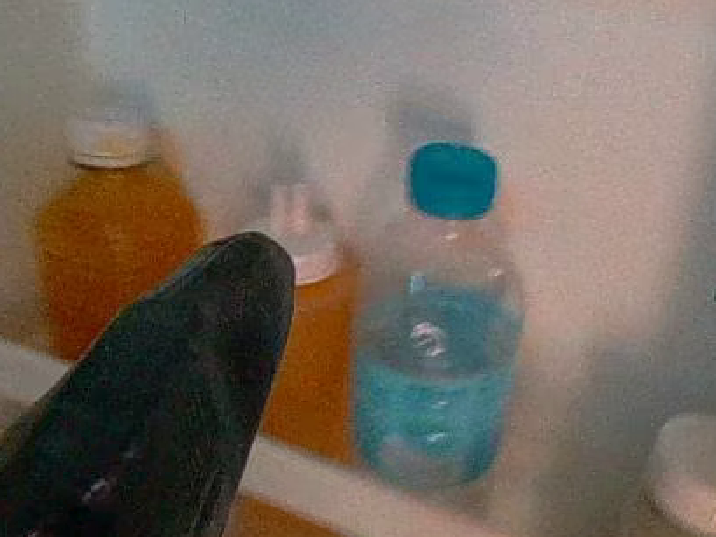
1. Turn the picture upside down. Is the orange bottle seen at 123,226 now to the left or right of the blue cap seen at 452,177? Return JSON.
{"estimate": "right"}
2. In pixel coordinates with the origin at the top-left and y increasing downward, which has the larger y value: the orange bottle seen at 123,226 or the blue-capped bottle seen at 438,334? Return JSON.
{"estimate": "the blue-capped bottle"}
3. To stop the blue cap seen at 452,177 from being pushed sideways into the orange bottle seen at 123,226, which side of the blue cap seen at 452,177 should a stopper go on, left or right, as the camera sees it? Return JSON.
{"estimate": "left"}
